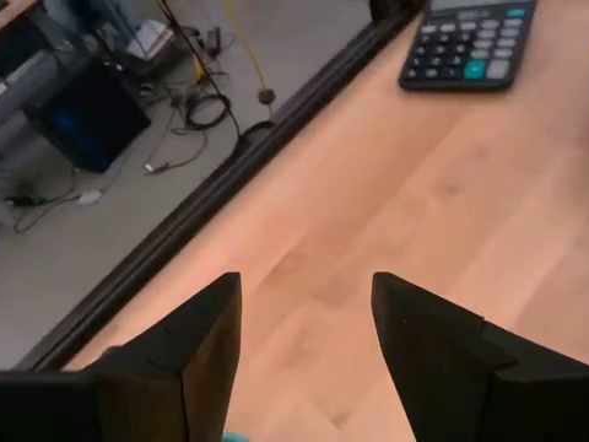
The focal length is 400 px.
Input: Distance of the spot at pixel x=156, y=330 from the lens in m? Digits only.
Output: 0.07
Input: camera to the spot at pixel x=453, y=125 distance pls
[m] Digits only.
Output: 0.41
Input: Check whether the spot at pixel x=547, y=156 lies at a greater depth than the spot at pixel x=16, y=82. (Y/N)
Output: N
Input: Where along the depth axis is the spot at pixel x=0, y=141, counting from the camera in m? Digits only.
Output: 2.44
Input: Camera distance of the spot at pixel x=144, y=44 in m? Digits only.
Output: 2.91
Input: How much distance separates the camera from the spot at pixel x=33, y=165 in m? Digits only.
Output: 2.62
